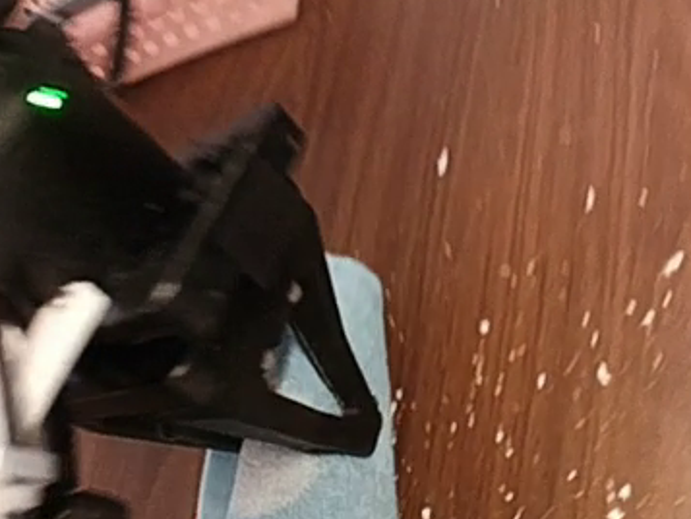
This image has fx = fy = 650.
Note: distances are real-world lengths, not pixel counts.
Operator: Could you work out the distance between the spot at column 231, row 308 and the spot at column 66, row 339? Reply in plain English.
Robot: Around 3.7 centimetres, point to point.
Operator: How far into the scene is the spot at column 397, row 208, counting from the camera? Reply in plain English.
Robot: 26.5 centimetres, roughly.
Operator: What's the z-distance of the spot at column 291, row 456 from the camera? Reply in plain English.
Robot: Roughly 18.4 centimetres from the viewpoint.
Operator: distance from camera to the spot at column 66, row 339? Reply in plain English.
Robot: 12.3 centimetres or so.
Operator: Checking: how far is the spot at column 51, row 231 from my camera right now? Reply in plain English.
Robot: Close to 12.7 centimetres.
